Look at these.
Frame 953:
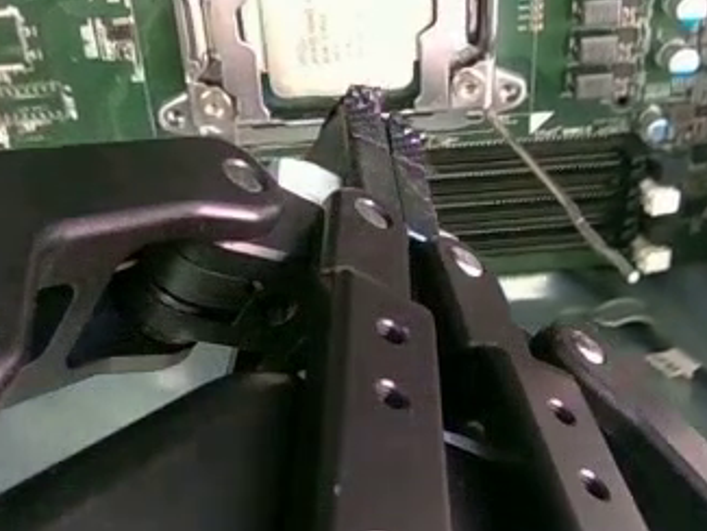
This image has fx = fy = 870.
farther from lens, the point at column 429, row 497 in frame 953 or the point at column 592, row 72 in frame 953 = the point at column 592, row 72 in frame 953
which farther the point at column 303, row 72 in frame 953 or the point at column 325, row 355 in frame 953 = the point at column 303, row 72 in frame 953
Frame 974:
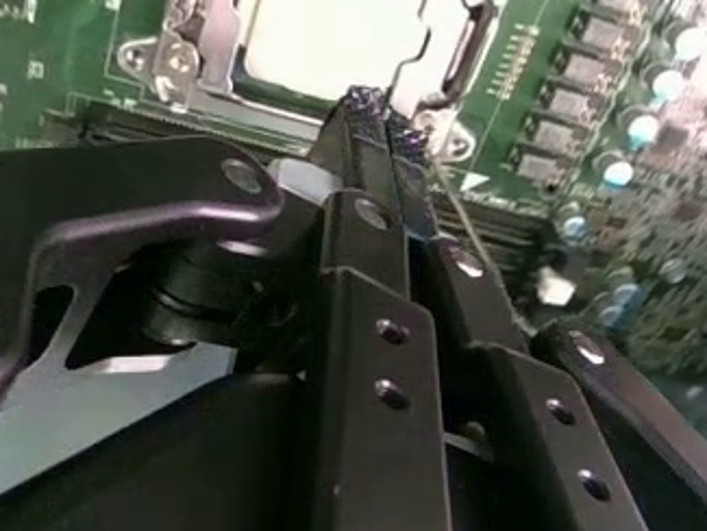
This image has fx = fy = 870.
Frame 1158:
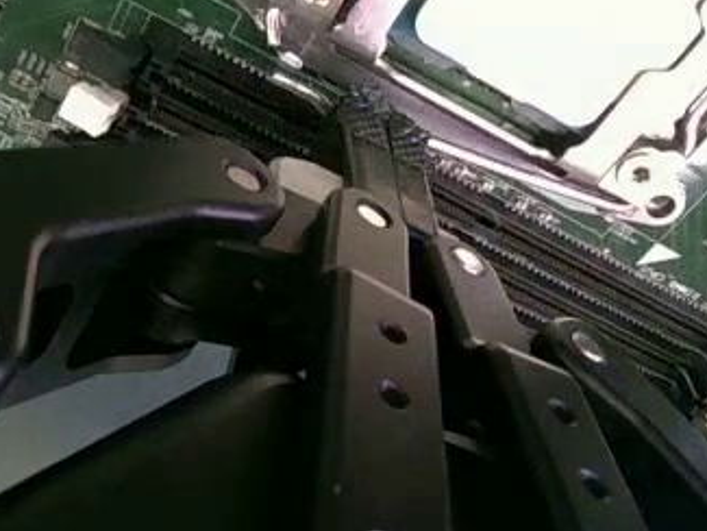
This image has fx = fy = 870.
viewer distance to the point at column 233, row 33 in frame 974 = 22cm
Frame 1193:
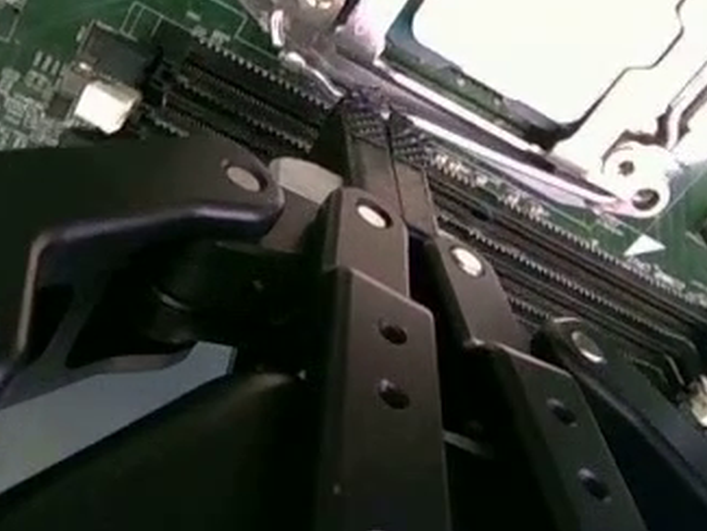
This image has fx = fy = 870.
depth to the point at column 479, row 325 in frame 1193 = 11cm
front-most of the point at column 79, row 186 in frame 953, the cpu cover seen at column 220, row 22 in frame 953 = the point at column 79, row 186 in frame 953
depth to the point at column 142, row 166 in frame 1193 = 10cm
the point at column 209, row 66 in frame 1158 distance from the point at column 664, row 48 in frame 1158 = 8cm
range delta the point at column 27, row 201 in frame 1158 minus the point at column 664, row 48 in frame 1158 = -6cm
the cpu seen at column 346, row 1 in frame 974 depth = 21cm
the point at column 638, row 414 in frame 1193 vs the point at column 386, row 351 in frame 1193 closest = the point at column 386, row 351 in frame 1193
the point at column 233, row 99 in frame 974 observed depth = 23cm
